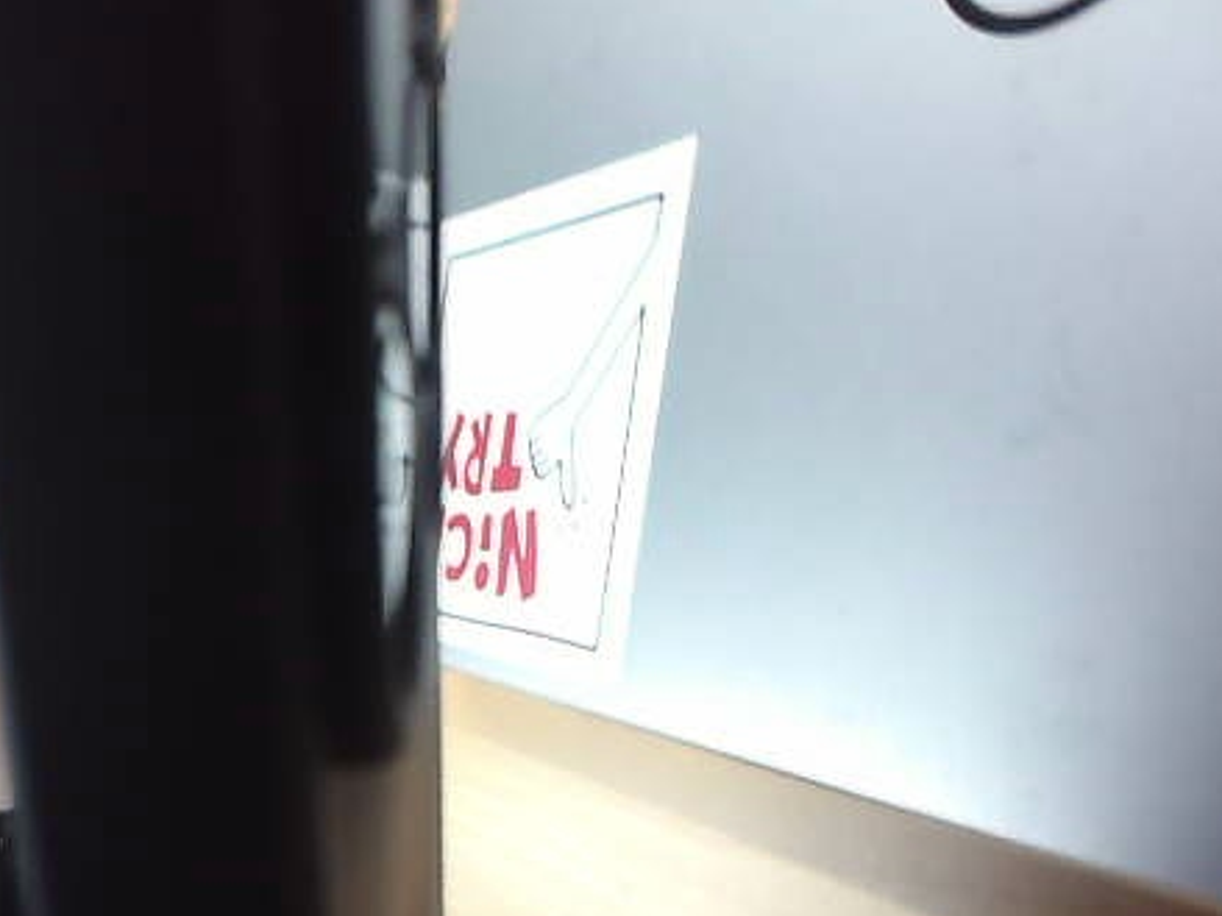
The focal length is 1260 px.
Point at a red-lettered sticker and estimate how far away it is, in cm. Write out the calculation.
Pixel: (546, 446)
Edge pixels: (507, 631), (574, 177)
Apparent size = √((574 - 507)² + (631 - 177)²) = 459 px
Actual size ≈ 8.5 cm
Distance from the camera = focal length · actual size / apparent size = 1260 · 8.5 / 459 = 23.3 cm
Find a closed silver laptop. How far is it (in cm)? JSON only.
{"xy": [964, 388], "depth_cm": 15.2}
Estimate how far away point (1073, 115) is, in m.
0.142
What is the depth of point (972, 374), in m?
0.152
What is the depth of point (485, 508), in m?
0.252
